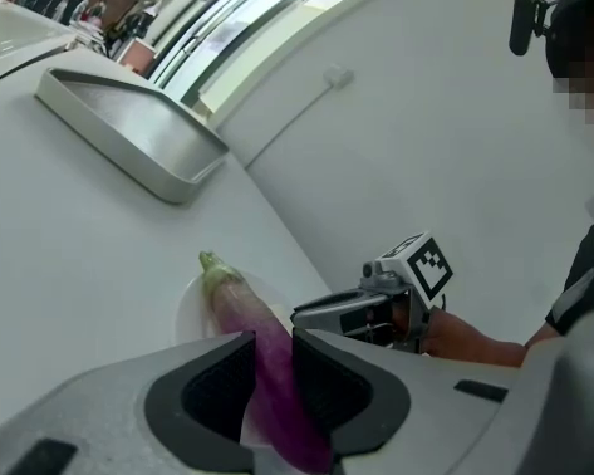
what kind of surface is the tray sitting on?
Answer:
it's sitting on a plain white tabletop.
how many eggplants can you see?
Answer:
there is one eggplant.
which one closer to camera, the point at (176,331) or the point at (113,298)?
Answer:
point at (113,298)
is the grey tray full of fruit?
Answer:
no, it's empty
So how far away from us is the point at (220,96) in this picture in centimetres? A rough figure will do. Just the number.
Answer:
118
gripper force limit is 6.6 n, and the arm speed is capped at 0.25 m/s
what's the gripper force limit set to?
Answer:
6.6 n
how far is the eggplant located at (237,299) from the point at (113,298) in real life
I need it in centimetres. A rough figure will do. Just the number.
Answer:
8
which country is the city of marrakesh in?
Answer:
marrakesh is in morocco.
